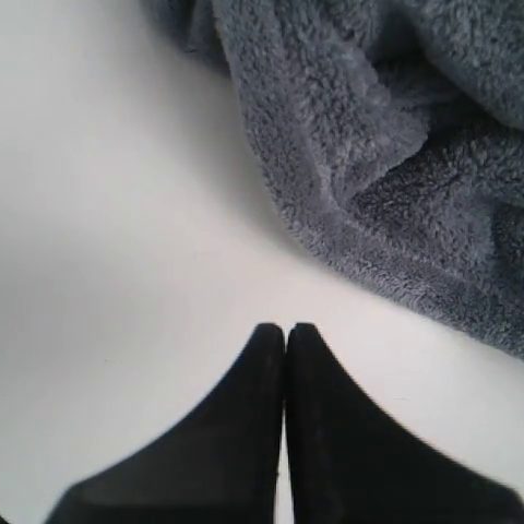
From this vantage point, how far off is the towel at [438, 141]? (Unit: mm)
About 176 mm
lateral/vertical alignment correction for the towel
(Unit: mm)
51 mm to the right, 42 mm up
